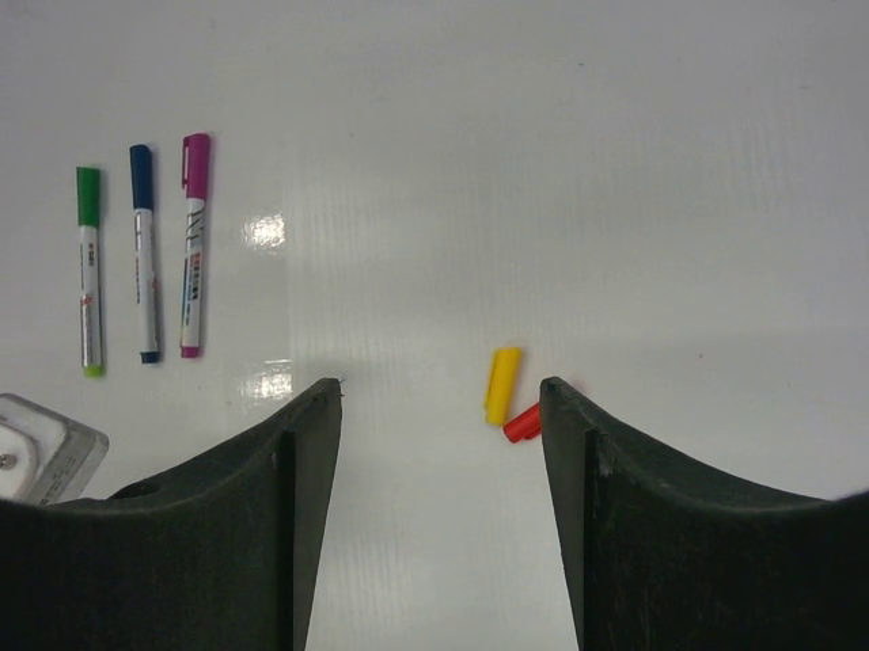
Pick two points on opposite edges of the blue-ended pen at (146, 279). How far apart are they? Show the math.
True size ≈ 14.1 cm
Opposite edges: (140, 144), (150, 362)
Apparent size = √((150 - 140)² + (362 - 144)²) = 218 px
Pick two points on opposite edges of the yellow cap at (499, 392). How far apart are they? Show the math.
True size ≈ 4.0 cm
Opposite edges: (493, 423), (508, 348)
Apparent size = √((508 - 493)² + (423 - 348)²) = 76 px
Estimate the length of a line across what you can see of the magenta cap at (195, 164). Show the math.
True size ≈ 4.0 cm
Opposite edges: (193, 196), (197, 133)
Apparent size = √((197 - 193)² + (196 - 133)²) = 63 px
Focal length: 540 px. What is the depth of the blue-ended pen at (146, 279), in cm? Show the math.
Depth = focal length · true size / apparent size = 540 · 14.1 / 218 = 34.9 cm
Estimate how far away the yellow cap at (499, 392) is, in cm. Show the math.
Depth = focal length · true size / apparent size = 540 · 4.0 / 76 = 28.4 cm
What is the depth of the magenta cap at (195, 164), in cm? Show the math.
Depth = focal length · true size / apparent size = 540 · 4.0 / 63 = 34.3 cm
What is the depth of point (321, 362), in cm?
31.2
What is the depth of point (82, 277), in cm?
35.6
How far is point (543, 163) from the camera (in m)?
0.282
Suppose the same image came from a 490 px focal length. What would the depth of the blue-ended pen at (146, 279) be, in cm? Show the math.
Depth = focal length · true size / apparent size = 490 · 14.1 / 218 = 31.7 cm
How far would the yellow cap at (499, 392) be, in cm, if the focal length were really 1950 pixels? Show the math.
Depth = focal length · true size / apparent size = 1950 · 4.0 / 76 = 102.6 cm
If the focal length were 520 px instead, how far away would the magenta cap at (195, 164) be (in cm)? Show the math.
Depth = focal length · true size / apparent size = 520 · 4.0 / 63 = 33.0 cm
